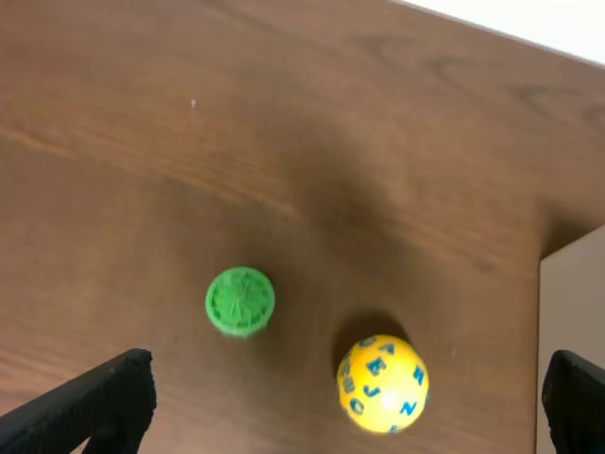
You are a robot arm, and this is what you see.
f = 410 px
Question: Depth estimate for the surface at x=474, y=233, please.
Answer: ~39.0 cm

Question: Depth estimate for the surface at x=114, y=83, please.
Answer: ~42.7 cm

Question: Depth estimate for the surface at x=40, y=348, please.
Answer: ~31.8 cm

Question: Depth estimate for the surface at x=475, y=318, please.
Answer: ~35.5 cm

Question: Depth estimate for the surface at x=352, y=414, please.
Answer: ~27.8 cm

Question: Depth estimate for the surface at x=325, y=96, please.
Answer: ~44.7 cm

